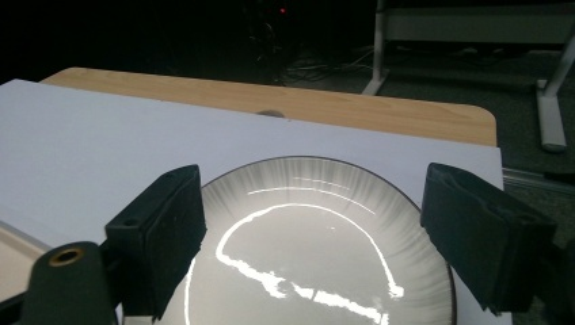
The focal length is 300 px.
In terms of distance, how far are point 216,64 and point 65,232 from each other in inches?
57.63

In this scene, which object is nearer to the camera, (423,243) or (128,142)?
(423,243)

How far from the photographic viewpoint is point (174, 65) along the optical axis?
1.500m

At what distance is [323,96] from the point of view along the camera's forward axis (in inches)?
15.46

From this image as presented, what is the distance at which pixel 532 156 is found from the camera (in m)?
1.107

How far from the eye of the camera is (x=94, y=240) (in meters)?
0.244

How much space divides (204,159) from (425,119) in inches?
9.60

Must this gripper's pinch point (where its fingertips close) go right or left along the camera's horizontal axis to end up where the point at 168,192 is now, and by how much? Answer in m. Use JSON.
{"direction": "left", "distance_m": 0.039}

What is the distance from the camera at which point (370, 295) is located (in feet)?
0.586

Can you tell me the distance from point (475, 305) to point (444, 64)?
6.140 ft

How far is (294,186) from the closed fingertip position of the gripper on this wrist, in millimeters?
122

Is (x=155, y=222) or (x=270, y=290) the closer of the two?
(x=155, y=222)

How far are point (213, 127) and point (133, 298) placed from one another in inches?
11.40

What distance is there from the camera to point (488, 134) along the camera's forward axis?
297 millimetres

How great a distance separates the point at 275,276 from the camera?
19.7cm

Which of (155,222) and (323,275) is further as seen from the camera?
(323,275)

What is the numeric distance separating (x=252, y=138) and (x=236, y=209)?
10.5cm

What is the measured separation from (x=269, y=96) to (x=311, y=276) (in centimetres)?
28.1

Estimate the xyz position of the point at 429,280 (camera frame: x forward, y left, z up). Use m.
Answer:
(0.162, -0.079, -0.066)

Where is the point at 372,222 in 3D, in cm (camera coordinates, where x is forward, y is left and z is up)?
(20.4, -5.9, -4.2)

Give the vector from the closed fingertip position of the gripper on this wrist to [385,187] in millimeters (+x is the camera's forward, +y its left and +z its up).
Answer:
(89, -59, -11)

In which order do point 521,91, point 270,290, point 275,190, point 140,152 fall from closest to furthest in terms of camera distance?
1. point 270,290
2. point 275,190
3. point 140,152
4. point 521,91

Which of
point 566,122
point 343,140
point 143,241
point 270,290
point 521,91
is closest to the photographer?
point 143,241

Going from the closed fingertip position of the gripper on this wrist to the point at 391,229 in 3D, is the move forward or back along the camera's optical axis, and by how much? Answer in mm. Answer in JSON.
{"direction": "forward", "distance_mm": 81}

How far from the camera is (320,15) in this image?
165.1 cm

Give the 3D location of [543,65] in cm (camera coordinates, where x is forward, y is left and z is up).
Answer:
(157.3, -137.6, 52.0)

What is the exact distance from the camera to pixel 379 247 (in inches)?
7.73
